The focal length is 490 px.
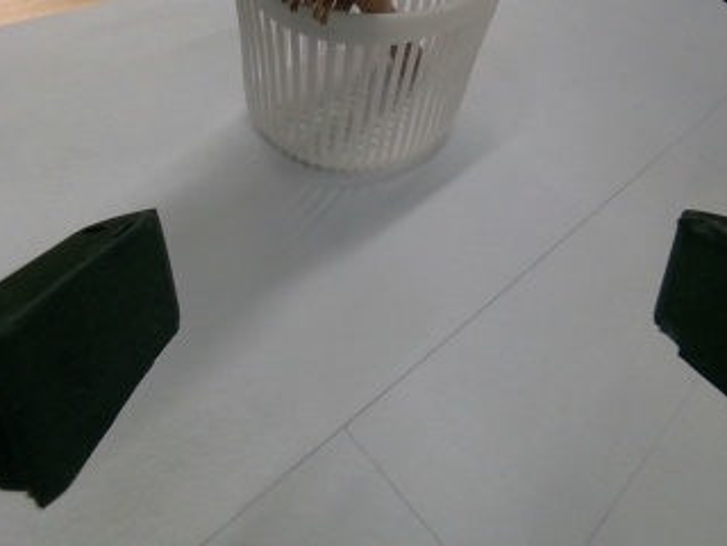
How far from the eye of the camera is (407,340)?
219 mm

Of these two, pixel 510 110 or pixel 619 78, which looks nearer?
pixel 510 110

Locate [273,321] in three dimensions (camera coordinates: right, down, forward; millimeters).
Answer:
(-38, 21, 215)

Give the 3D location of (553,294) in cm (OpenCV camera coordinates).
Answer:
(9.6, 1.1, 24.4)

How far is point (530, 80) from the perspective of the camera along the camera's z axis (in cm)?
34.3

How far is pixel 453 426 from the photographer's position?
0.200 meters

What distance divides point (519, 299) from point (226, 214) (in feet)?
0.489

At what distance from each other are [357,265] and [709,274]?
6.76 inches

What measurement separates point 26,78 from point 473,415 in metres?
0.290

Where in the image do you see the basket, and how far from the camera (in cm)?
(364,85), 21.4 cm

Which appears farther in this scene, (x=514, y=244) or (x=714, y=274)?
(x=514, y=244)

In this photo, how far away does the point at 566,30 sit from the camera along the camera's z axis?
1.281ft

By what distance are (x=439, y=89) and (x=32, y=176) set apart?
0.198 meters

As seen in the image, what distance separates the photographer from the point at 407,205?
0.860ft

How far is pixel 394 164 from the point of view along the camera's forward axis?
0.277 meters

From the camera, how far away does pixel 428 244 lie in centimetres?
25.0

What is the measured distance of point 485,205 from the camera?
0.271 m

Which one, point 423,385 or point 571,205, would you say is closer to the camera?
point 423,385
